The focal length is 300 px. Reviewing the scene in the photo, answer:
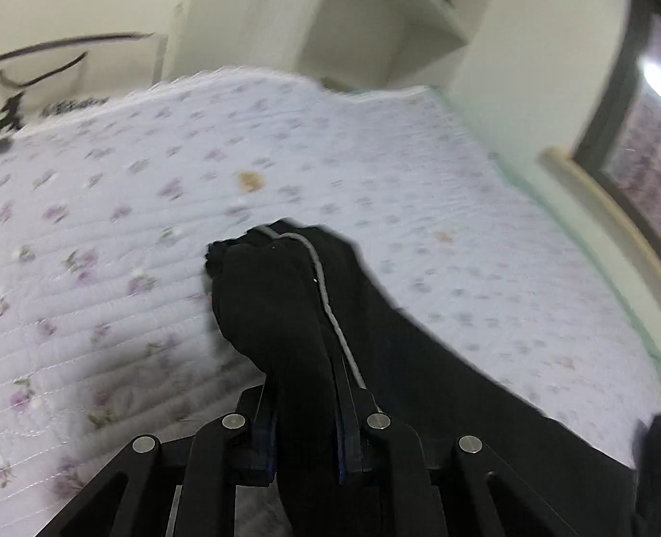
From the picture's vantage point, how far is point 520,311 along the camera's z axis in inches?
7.90

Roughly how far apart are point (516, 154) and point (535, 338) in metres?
0.68

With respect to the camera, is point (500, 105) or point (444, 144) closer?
point (444, 144)

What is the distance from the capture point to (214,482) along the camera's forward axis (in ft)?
0.16

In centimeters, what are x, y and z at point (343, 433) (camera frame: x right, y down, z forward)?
(0.4, 4.5, 7.3)

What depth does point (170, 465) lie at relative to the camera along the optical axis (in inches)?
2.19

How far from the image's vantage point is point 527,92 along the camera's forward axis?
0.57 metres

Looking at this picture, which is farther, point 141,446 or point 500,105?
point 500,105

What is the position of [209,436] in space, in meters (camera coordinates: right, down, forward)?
(-0.032, 0.044, 0.064)

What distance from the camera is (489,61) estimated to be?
23.41 inches

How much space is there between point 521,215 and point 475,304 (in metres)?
0.33

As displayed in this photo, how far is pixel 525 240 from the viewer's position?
325mm

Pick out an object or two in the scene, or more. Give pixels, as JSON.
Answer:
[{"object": "quilted bedspread", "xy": [74, 245]}]

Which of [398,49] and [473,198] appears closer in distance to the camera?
[473,198]

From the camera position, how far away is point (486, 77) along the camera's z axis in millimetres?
621

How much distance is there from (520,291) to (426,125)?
0.37 metres

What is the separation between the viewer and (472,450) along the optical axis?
0.06 meters

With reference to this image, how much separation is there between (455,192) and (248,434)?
309 millimetres
